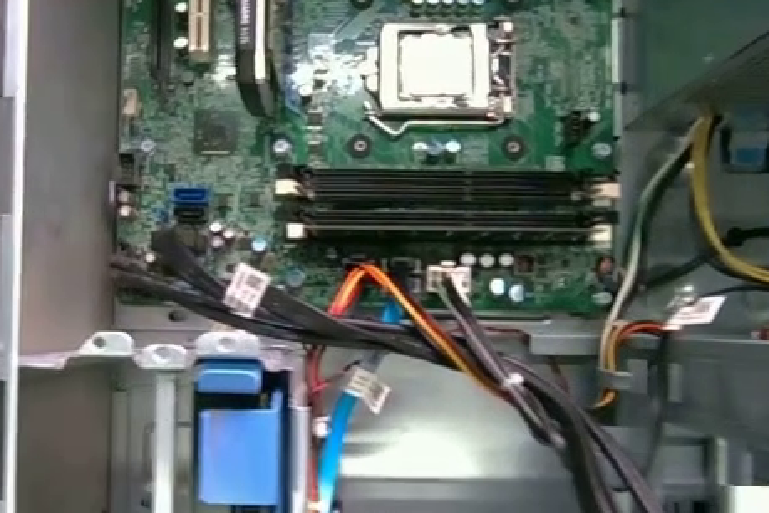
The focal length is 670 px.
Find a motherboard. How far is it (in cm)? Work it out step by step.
Pixel: (369, 79)
Endpoints: (121, 104), (610, 104)
Apparent span = 610 - 121 = 489 px
Actual span ≈ 24.0 cm
Distance from the camera = focal length × actual span / apparent span = 670 × 24.0 / 489 = 32.9 cm
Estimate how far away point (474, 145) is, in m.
0.324
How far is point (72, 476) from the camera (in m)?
0.281
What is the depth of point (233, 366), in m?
0.184
